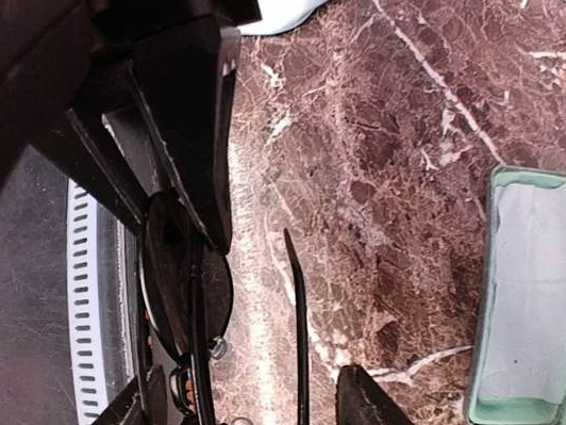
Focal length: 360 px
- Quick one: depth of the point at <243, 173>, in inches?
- In this image, the depth of the point at <243, 173> is roughly 10.5 inches.
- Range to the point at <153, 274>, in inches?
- In this image, the depth of the point at <153, 274> is roughly 3.6 inches.
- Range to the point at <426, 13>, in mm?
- The camera is separated from the point at <426, 13> by 263 millimetres.
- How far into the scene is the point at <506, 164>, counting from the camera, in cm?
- Relative to the camera, the point at <506, 164> sits at a depth of 22.0 centimetres.
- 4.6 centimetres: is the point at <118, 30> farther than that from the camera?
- Yes
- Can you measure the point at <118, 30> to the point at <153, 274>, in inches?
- The Euclidean distance from the point at <118, 30> to the point at <153, 274> measures 2.4 inches.
